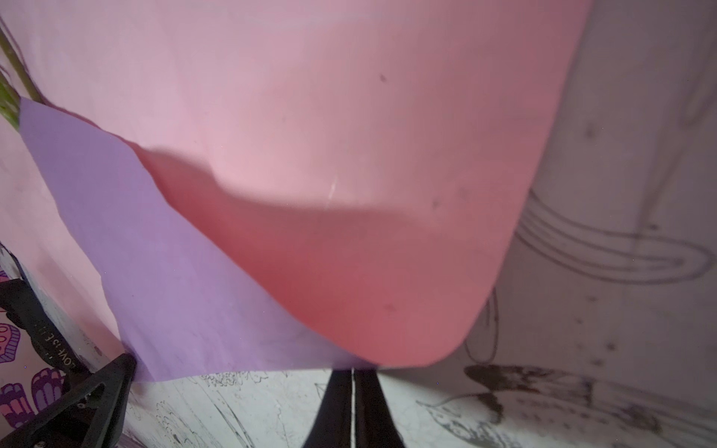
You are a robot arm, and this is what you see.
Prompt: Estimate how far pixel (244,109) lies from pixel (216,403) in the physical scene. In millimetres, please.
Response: 207

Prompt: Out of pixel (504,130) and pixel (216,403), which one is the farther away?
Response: pixel (216,403)

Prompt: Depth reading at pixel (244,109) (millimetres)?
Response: 68

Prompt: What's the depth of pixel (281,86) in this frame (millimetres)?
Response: 61

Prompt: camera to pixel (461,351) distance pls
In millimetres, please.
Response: 76

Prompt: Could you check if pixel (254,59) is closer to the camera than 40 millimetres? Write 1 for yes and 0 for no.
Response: 0

